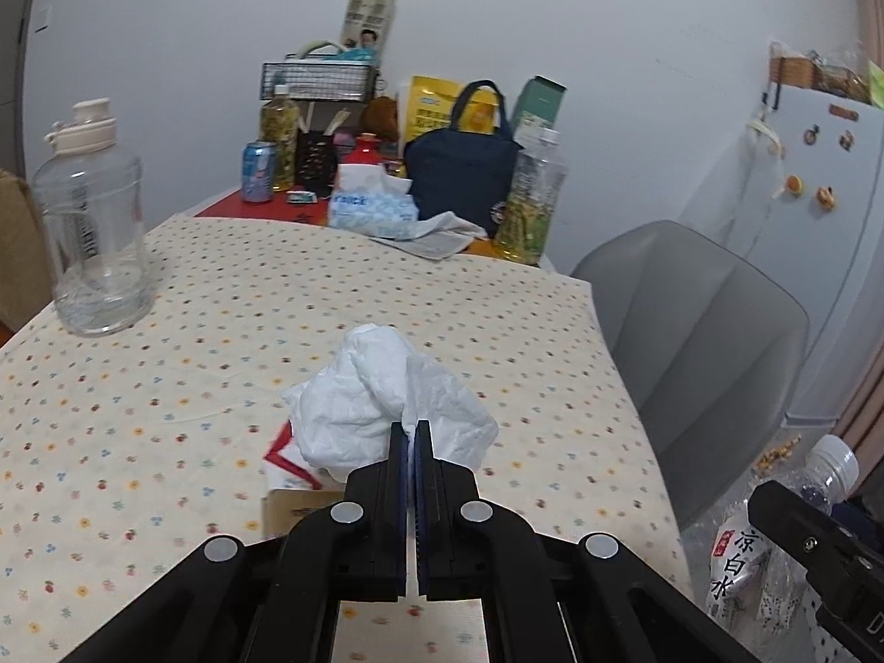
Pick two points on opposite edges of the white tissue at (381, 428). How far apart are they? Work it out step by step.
Real size ≈ 5.3 cm
Opposite edges: (333, 474), (447, 369)
Apparent size = √((447 - 333)² + (474 - 369)²) = 155 px
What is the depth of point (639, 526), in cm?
24.9
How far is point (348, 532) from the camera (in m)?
0.072
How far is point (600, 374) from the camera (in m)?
0.418
